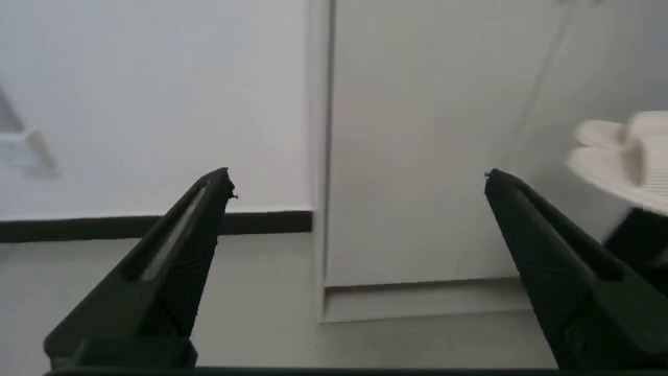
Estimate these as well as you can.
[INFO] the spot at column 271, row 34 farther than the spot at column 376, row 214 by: 90 mm
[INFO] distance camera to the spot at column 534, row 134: 442 mm
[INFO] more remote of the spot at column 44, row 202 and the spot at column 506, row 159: The spot at column 44, row 202
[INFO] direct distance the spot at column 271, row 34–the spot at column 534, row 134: 451 mm
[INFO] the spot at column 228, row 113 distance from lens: 672 mm
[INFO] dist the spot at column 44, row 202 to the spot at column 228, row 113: 487 mm
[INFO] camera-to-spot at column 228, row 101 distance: 659 mm
